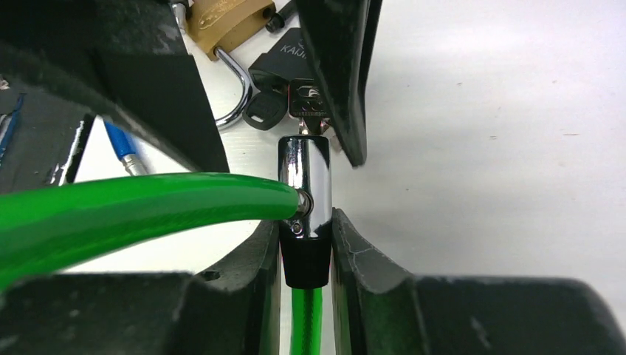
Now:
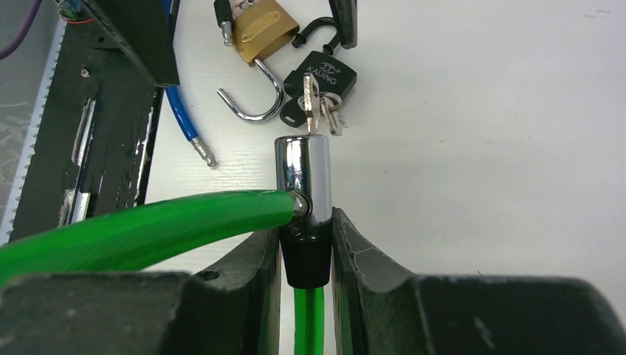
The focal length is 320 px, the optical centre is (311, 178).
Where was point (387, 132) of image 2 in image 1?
[406, 130]
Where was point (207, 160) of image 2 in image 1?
hidden
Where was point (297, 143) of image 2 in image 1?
moved
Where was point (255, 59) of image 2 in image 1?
[217, 49]
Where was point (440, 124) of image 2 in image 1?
[486, 113]
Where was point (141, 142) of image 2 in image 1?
[60, 167]
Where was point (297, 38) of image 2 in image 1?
[273, 19]
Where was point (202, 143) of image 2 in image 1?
[136, 161]
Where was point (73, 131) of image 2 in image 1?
out of view
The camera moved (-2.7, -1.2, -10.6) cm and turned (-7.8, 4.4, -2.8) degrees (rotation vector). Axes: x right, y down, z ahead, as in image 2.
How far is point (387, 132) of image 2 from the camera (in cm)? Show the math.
Same point in image 1: (406, 130)
Lens distortion: small
Corrected for the turn = (406, 130) rotated by (7.8, -4.4, 2.8) degrees = (385, 90)
Disparity in y = 90 − 132 = -42 px
Pixels from centre = 90 − 178 = -88 px
Depth = (focal length × move down − pixels from centre × move ahead) ÷ disparity = (320 × (-1.2) − (-88) × (-10.6)) ÷ (-42) = (-384 − 932.8) ÷ (-42) = -1316.8 ÷ (-42) = 31.4 cm
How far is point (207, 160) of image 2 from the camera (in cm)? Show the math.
Same point in image 1: hidden, so can't triangulate
Estimated depth ≈ 30.3 cm
